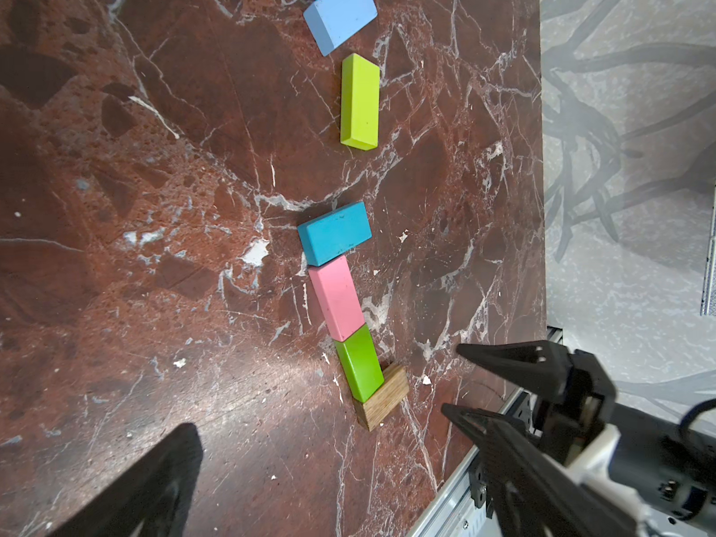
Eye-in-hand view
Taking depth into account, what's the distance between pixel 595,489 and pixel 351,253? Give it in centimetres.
20.3 cm
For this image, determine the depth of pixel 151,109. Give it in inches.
6.2 in
